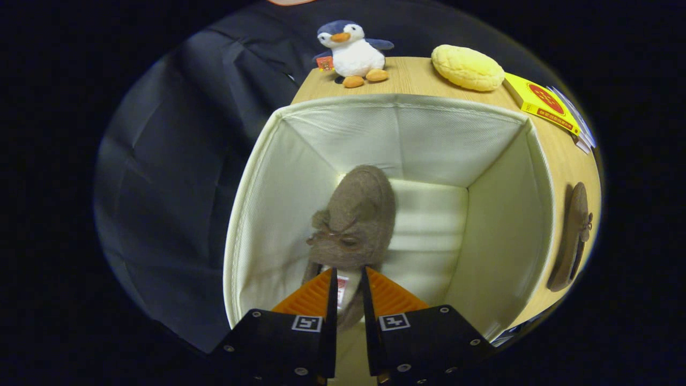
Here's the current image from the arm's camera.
Does the brown shoe at (356, 214) appear closer to the camera than the spot at (405, 217) in this picture? Answer in JSON. -> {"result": true}
From where the camera sits, does the spot at (400, 84) lie nearer than the spot at (266, 305)? Answer in JSON. -> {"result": false}
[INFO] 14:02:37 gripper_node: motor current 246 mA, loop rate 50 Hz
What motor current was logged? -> 246 mA
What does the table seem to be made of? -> It seems to be made of light-colored wood.
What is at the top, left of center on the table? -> A penguin plush toy
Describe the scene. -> A gripper with orange-lined fingers reaches into an open, pale bin holding a brown slipper-like shoe. Around the bin on a light wooden surface are a plush penguin, a yellow rounded object, a yellow box or book and another brown shoe. Dark fabric covers the area to the left.
